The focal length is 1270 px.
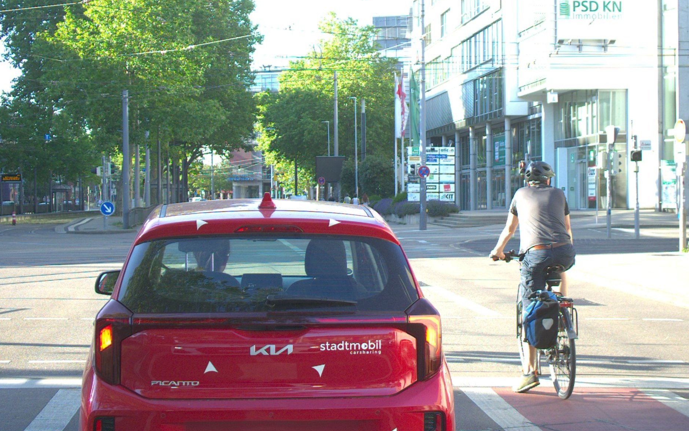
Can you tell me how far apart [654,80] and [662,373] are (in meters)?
57.9

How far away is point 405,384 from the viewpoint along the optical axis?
515cm

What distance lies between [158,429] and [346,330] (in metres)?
0.84

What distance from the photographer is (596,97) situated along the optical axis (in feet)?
226

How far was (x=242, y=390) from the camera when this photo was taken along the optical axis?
201 inches

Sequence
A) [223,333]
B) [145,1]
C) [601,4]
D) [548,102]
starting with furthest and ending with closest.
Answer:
[548,102], [601,4], [145,1], [223,333]

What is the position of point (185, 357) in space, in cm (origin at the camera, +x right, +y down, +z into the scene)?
(-63, 56, 506)

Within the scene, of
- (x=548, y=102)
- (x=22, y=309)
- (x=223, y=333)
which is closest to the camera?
(x=223, y=333)

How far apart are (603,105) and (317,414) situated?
213 ft

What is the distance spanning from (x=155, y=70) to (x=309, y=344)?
5811 cm

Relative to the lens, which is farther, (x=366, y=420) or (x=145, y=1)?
(x=145, y=1)

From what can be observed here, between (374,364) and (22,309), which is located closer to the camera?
(374,364)

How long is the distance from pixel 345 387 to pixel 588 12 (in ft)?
208

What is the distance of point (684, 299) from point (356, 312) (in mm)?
14437

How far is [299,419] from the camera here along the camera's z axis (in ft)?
16.6

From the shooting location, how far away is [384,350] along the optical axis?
16.8 ft

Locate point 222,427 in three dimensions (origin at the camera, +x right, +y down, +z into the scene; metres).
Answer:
(-0.49, 0.84, 5.05)

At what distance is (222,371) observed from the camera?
200 inches

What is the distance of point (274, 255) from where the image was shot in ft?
17.3

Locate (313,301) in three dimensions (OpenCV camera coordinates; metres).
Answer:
(-0.14, 0.39, 5.75)

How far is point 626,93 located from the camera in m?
67.0

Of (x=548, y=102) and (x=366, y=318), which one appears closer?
(x=366, y=318)

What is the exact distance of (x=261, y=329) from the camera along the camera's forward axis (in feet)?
16.8
